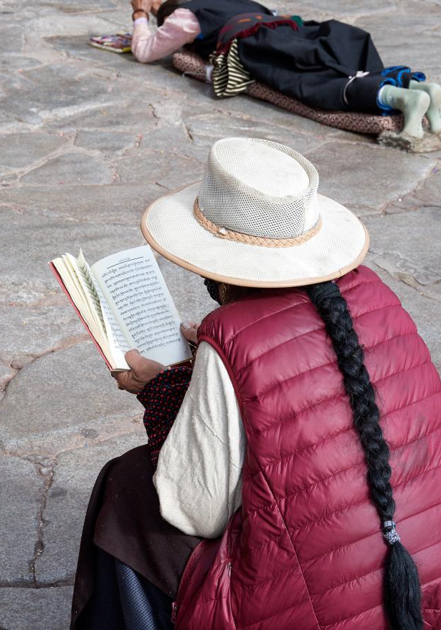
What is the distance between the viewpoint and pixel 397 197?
4536 millimetres

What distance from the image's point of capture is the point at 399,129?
5217 millimetres

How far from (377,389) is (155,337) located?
584mm

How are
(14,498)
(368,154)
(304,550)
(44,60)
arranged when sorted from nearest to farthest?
(304,550), (14,498), (368,154), (44,60)

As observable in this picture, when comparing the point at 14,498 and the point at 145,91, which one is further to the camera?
the point at 145,91

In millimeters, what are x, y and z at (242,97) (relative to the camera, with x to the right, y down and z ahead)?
(154, -1511, 5934)

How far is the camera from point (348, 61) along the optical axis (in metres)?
5.61

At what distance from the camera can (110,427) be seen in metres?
2.83

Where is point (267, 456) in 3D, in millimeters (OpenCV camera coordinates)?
(82, 249, 1492)

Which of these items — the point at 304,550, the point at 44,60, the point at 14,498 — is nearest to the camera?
the point at 304,550

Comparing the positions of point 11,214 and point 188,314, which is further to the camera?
point 11,214

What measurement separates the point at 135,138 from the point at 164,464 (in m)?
3.83

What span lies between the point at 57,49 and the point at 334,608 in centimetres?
580

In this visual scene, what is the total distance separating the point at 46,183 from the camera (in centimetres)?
456

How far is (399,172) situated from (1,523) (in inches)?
128

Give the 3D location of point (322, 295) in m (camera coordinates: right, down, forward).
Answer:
(0.19, -0.04, 1.59)

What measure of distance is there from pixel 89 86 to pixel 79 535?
416 cm

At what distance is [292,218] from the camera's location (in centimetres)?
164

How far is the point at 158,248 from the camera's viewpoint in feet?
5.63

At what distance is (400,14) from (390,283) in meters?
4.95

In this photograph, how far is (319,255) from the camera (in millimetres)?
1662

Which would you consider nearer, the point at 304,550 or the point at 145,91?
the point at 304,550

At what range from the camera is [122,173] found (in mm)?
4719
